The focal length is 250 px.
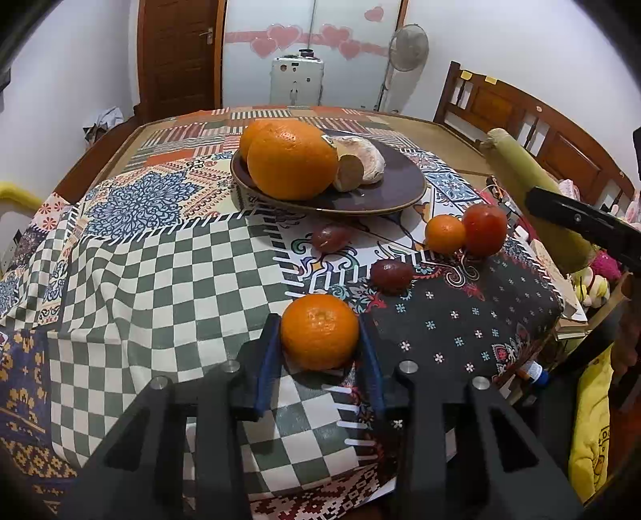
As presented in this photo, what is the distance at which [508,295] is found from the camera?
0.546 feet

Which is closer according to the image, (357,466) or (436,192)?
(357,466)

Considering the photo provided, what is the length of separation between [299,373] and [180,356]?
0.07 m

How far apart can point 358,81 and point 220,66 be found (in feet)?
3.96

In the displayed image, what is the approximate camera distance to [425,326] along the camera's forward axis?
0.457 ft

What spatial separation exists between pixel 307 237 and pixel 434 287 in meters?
0.10

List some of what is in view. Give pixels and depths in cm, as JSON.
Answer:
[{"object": "plate", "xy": [404, 188], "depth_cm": 22.5}, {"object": "mandarin", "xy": [319, 331], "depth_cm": 9.9}]

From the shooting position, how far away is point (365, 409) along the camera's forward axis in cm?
10.3

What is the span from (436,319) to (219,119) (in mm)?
1163

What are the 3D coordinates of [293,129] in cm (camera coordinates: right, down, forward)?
(-1.9, -8.7, 15.0)

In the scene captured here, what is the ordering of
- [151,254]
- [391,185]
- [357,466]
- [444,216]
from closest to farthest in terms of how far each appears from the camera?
[357,466]
[151,254]
[444,216]
[391,185]

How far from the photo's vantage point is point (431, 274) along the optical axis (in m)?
0.17

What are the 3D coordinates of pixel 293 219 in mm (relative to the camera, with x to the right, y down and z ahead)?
(-22, -31, 198)

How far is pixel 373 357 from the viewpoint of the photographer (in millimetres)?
85

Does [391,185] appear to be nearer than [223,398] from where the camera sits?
No

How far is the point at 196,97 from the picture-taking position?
190.8cm

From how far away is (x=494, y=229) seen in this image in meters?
0.17

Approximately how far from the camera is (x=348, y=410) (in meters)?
0.10
